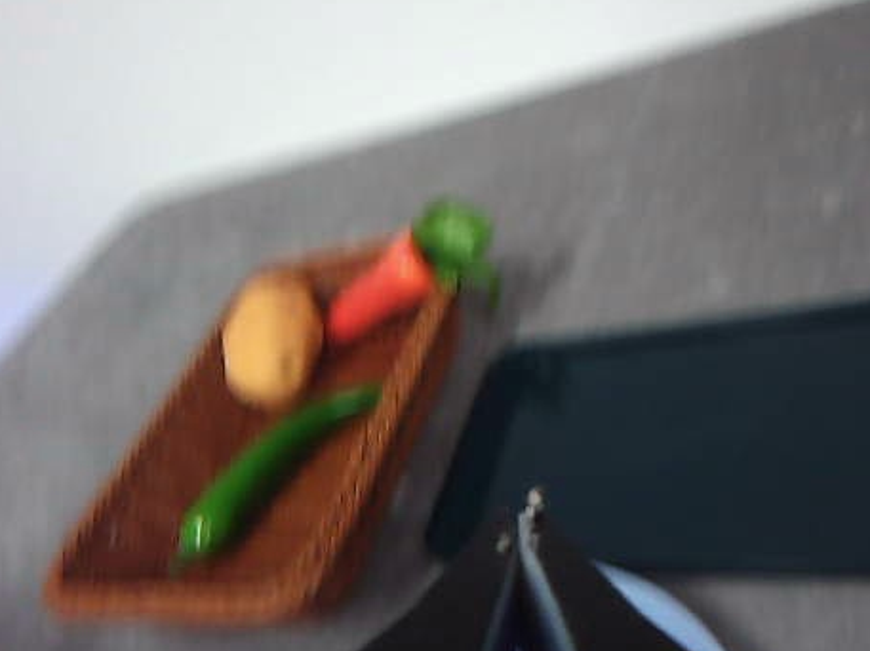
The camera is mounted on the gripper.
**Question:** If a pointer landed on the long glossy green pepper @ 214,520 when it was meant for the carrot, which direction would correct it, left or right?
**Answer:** right

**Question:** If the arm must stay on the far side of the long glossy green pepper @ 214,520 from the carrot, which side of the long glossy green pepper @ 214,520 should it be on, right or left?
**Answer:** left

